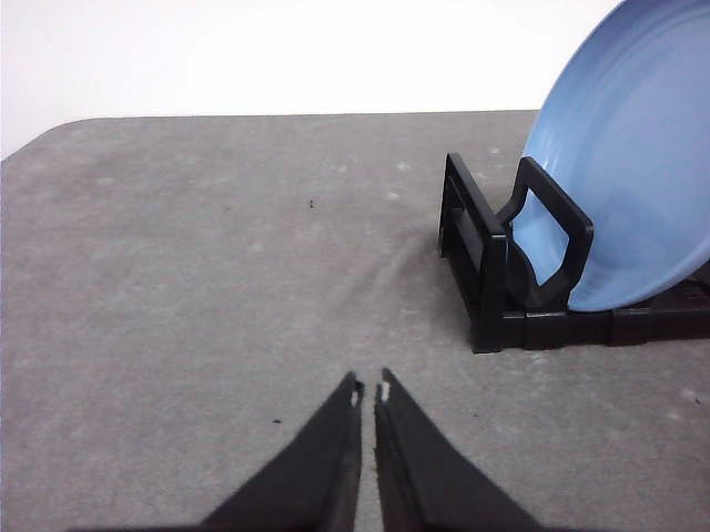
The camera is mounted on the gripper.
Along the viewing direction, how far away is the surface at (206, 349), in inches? 12.9
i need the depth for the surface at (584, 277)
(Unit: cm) 32.6
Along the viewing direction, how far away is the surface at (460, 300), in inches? 14.6
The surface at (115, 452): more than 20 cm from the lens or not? Yes.
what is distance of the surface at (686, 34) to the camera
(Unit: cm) 31.1
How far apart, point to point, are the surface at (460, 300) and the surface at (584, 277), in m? 0.086
